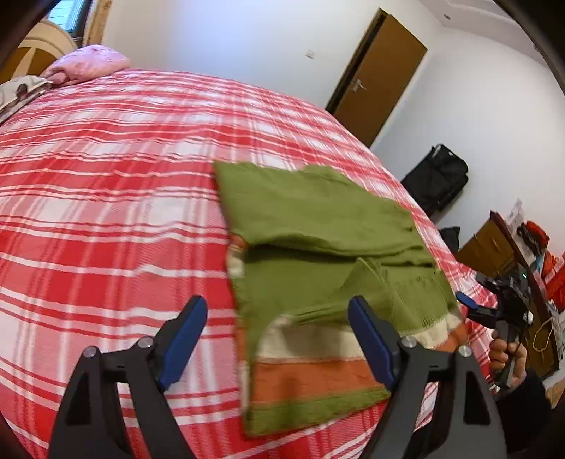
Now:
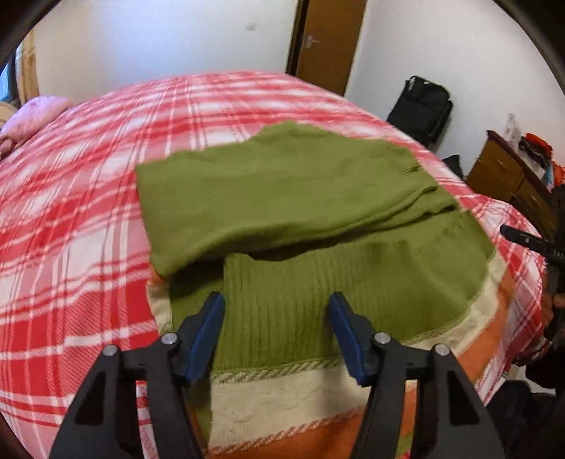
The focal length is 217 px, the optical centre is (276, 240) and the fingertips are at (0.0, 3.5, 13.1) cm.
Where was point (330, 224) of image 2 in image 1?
[343, 248]
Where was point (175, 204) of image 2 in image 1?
[249, 202]
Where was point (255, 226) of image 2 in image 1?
[303, 234]
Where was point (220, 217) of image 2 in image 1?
[281, 222]
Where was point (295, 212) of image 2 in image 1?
[324, 233]
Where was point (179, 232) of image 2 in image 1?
[255, 221]
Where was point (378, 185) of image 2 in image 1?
[379, 232]
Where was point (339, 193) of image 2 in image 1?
[353, 230]
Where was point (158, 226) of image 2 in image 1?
[237, 212]
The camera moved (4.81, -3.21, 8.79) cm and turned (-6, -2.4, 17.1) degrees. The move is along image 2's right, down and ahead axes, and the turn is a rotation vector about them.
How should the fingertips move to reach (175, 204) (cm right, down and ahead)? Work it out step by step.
Match in image 1: (249, 202)
Lens distortion: too large to triangulate
Depth by eye ≈ 16.4 cm
Right of the camera ≈ -8.3 cm
Down from the camera ≈ -3.0 cm
From the fingertips = (right, down, depth) − fingertips = (-8.3, -3.0, 16.4) − (0.0, 3.5, 13.1) = (-8.3, -6.5, 3.3) cm
Is that point where the fingertips would close? no
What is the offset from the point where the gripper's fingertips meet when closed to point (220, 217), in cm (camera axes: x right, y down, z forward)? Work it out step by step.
Match in image 1: (281, 222)
Lens distortion: small
With the camera's turn undone = (281, 222) rotated by (6, 2.4, -17.1) degrees = (281, 197)
Parallax in x = 281 − 220 = 61 px
Pixels from centre = 281 − 276 = 5 px
Depth = (focal length × move right − pixels from centre × move ahead) / parallax = (217 × 4.81 − 5 × 8.79) / 61 = (1043.77 − 43.95) / 61 = 999.82 / 61 = 16.4 cm
Right of the camera = (x − centre x) × depth / focal length = (220 − 276) × 16.4 / 217 = -4.2 cm
Down from the camera = (y − centre y) × depth / focal length = (217 − 240) × 16.4 / 217 = -1.7 cm
From the fingertips = (right, down, depth) − fingertips = (-4.2, -1.7, 16.4) − (0.0, 3.5, 13.1) = (-4.2, -5.2, 3.3) cm
Is that point where the fingertips would close? no
